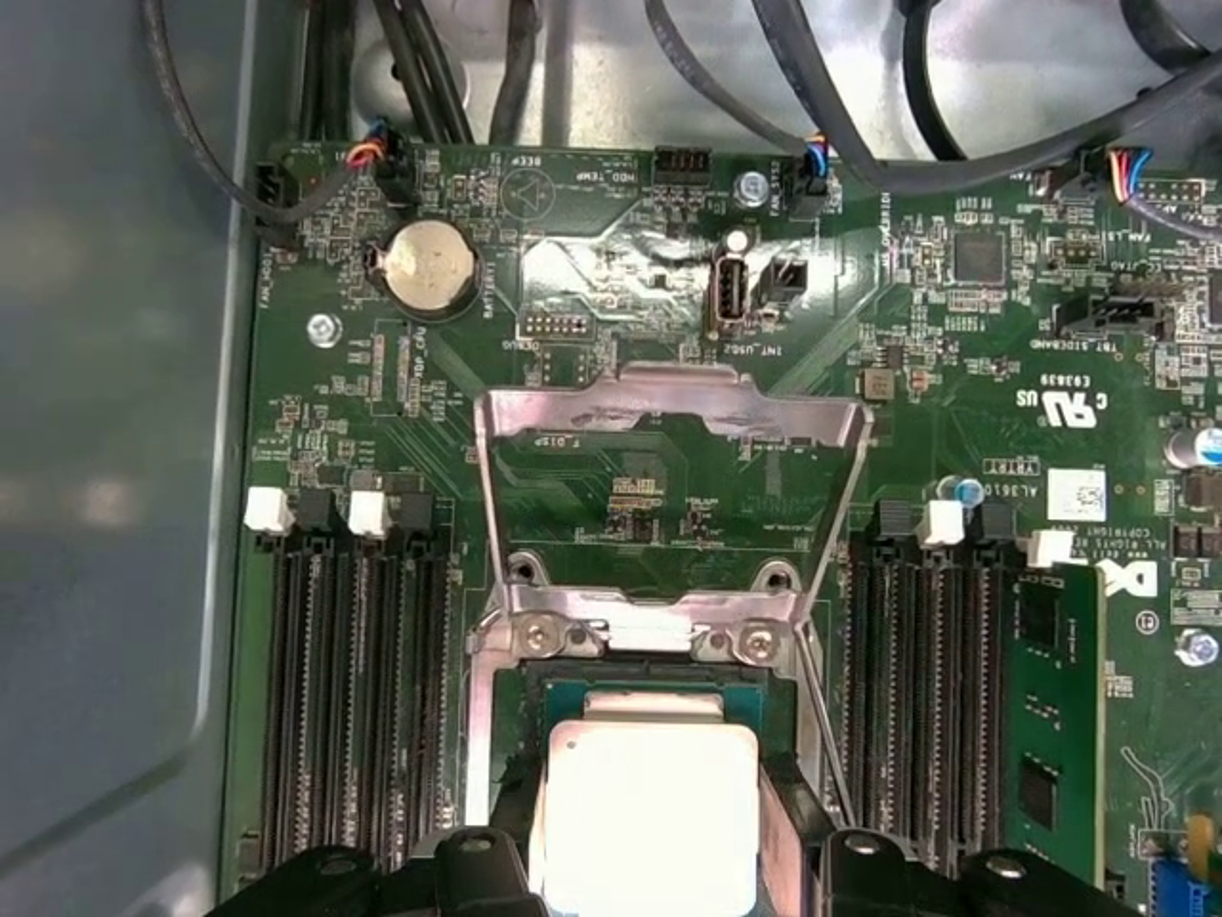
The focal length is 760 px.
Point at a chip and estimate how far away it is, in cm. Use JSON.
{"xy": [978, 249], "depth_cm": 17.0}
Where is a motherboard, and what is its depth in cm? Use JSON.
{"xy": [1003, 553], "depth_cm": 15.6}
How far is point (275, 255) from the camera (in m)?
0.17
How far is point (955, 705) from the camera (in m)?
0.16
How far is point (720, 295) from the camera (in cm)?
15.8
